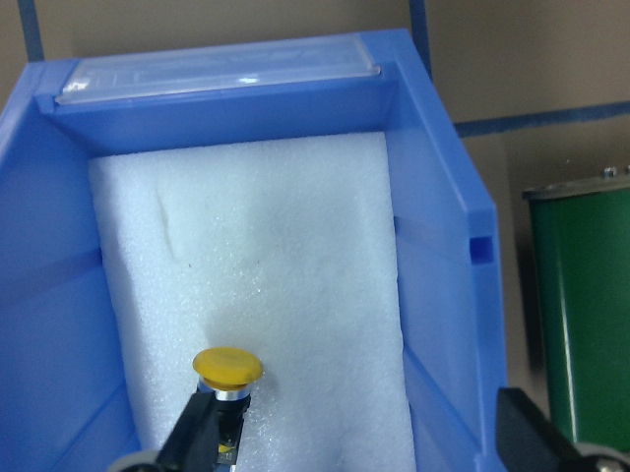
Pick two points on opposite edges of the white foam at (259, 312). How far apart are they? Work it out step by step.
Physical size: about 16.5 cm
Edge pixels: (119, 325), (397, 300)
Size in the image = sqrt((397 - 119)^2 + (325 - 300)^2) = 279 px
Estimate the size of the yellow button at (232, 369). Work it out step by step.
Physical size: about 3.6 cm
Edge pixels: (195, 369), (262, 369)
Size in the image = 262 - 195 = 67 px
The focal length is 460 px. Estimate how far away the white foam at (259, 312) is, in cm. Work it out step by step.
Depth = focal length * physical size / size in the image = 460 * 16.5 / 279 = 27.2 cm
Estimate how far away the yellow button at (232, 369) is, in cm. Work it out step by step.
Depth = focal length * physical size / size in the image = 460 * 3.6 / 67 = 24.7 cm
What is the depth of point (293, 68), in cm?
22.8
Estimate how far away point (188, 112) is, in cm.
23.3
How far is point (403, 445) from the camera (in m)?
0.287
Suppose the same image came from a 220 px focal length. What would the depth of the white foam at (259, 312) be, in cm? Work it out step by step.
Depth = focal length * physical size / size in the image = 220 * 16.5 / 279 = 13.0 cm
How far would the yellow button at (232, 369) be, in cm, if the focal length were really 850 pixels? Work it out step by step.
Depth = focal length * physical size / size in the image = 850 * 3.6 / 67 = 45.7 cm
